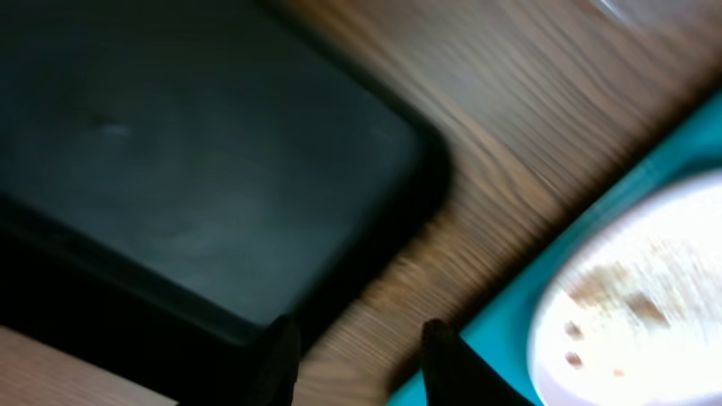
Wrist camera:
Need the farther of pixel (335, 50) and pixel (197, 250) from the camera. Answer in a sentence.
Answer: I think pixel (197, 250).
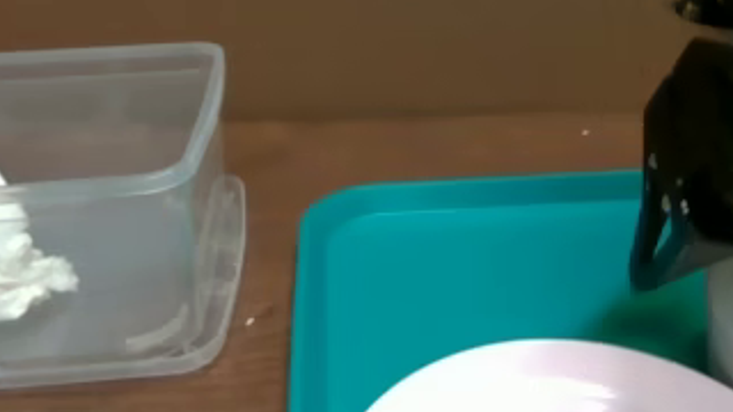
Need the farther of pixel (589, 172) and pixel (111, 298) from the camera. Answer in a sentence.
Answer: I think pixel (589, 172).
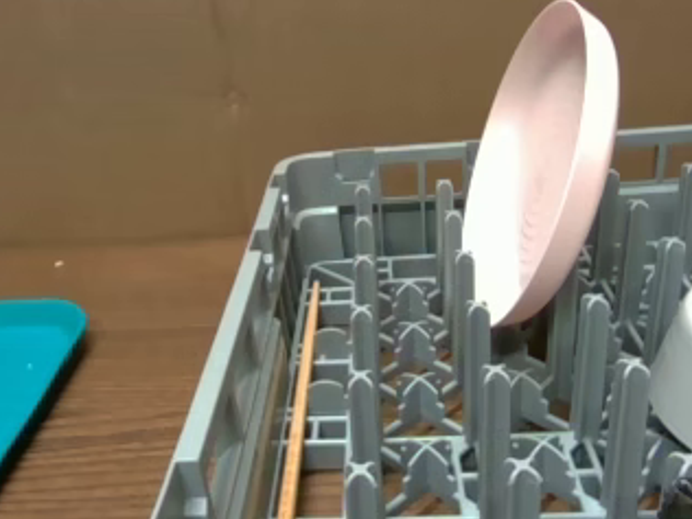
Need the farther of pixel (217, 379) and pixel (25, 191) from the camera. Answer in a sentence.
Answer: I think pixel (25, 191).
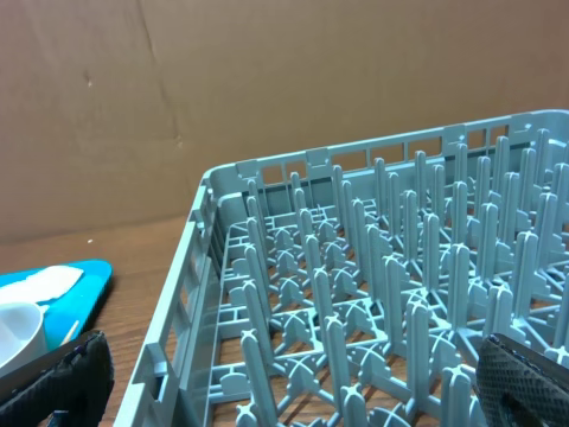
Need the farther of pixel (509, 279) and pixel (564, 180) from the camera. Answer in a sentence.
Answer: I think pixel (564, 180).
